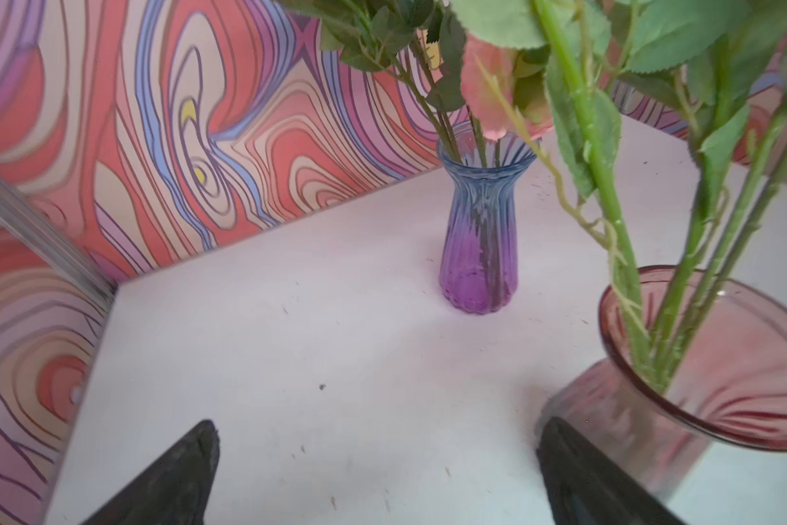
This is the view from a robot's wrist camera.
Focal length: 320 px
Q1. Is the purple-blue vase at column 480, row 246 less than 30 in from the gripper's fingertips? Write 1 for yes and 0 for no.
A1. 1

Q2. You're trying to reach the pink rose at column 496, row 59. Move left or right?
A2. Right.

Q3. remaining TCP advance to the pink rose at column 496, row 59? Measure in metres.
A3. 0.108 m.

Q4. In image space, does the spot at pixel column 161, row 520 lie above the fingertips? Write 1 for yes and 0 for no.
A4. 0.

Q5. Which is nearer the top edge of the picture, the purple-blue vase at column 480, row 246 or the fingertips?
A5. The purple-blue vase at column 480, row 246.

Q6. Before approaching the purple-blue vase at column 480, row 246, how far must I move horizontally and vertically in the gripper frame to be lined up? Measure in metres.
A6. 0.126 m to the right and 0.072 m down.

